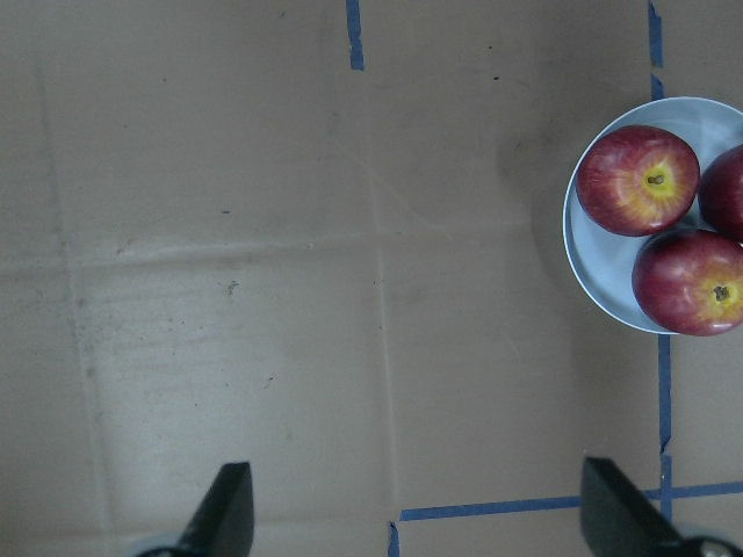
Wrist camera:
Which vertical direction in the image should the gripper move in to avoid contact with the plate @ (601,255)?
down
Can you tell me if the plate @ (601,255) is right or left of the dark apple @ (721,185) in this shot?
left
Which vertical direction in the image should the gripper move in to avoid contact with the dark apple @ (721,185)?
down
